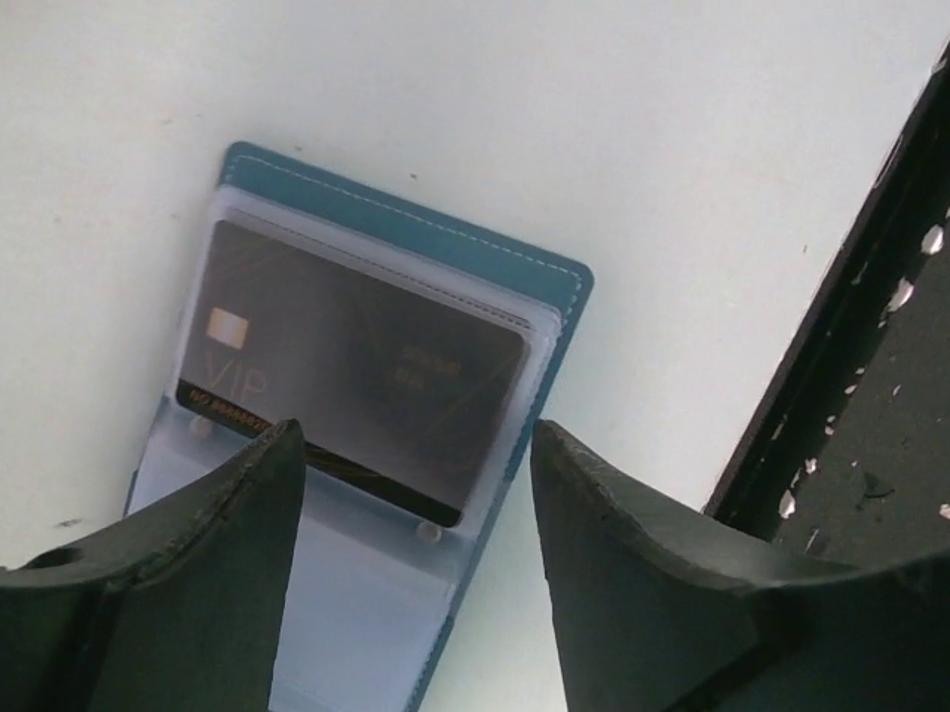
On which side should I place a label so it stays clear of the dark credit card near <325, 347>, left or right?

right

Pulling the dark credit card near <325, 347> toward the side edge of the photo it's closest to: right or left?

left

